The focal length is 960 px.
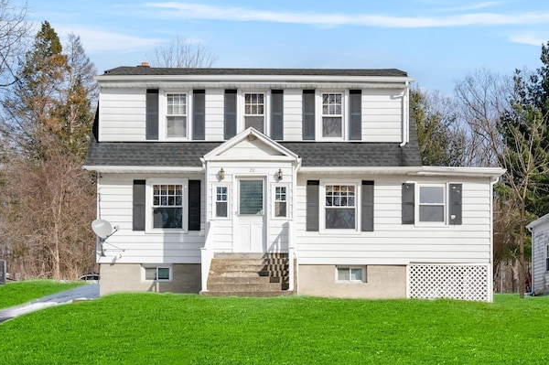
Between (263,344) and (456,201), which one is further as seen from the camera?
(456,201)

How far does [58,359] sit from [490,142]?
40406 millimetres

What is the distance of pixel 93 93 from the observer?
169 ft

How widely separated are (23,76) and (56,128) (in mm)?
3634

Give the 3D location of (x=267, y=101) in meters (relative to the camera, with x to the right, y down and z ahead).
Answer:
(-0.19, -2.30, 27.23)

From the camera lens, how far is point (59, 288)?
32.7 meters

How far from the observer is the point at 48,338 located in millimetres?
18313

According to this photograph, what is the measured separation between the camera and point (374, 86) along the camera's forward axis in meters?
27.2

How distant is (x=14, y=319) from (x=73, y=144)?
2961 cm

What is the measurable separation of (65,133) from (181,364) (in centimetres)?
3575

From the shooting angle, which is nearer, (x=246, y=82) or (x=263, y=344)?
(x=263, y=344)

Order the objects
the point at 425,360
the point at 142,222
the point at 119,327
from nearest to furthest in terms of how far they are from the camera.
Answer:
the point at 425,360
the point at 119,327
the point at 142,222

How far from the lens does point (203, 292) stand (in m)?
23.9

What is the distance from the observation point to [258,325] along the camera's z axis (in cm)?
1881

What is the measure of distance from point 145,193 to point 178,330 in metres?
8.83

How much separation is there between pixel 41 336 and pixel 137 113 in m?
10.1

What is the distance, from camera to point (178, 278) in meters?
26.5

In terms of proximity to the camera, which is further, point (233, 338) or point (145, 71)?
point (145, 71)

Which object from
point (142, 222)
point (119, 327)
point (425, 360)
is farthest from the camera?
point (142, 222)

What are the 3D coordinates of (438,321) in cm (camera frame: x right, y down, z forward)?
(329, 278, 1933)

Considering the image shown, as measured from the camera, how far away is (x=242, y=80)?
26995mm

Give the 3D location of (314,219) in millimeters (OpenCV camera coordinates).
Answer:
(1102, 1014, 26724)

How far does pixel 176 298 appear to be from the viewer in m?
22.6
